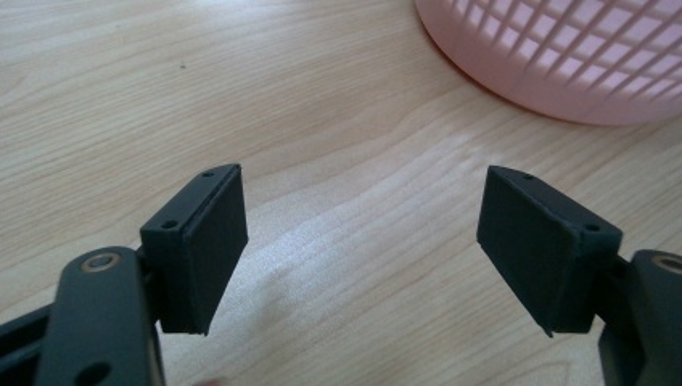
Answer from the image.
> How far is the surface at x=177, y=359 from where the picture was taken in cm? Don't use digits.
thirteen centimetres
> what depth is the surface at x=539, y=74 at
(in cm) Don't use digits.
sixteen centimetres
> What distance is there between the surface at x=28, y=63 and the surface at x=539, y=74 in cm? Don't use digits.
twenty-five centimetres
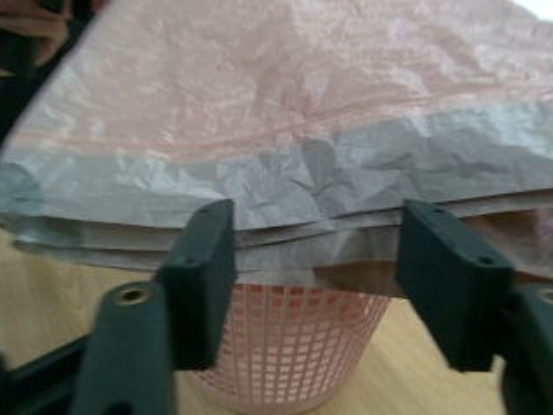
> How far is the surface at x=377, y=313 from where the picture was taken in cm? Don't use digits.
twenty-seven centimetres
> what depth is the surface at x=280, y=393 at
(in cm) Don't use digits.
twenty-nine centimetres
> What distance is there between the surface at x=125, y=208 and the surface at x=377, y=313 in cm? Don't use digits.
twenty-one centimetres
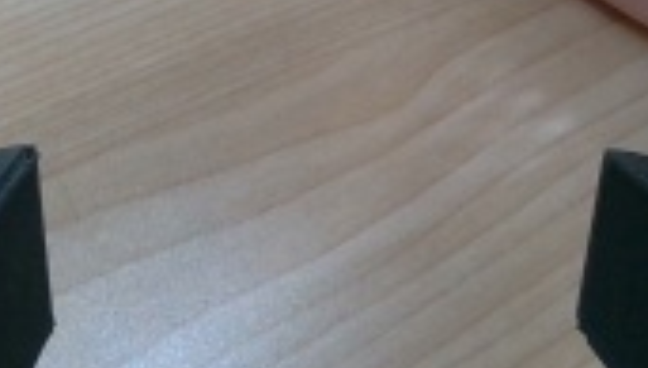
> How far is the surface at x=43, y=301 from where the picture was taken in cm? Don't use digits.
eleven centimetres
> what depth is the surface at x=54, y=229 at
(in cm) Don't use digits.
sixteen centimetres
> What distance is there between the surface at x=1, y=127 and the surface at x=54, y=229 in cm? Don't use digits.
three centimetres
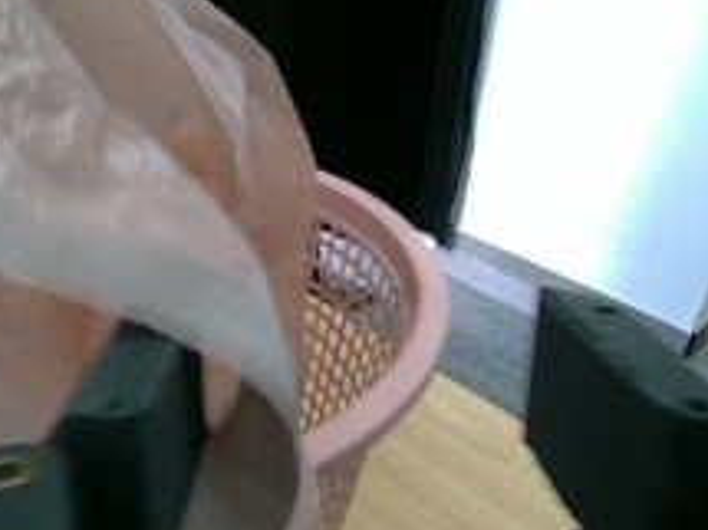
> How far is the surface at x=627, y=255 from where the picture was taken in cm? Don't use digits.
one hundred eighty-three centimetres
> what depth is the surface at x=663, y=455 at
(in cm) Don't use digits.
seven centimetres
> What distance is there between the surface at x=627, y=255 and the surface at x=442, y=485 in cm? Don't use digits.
one hundred forty-five centimetres
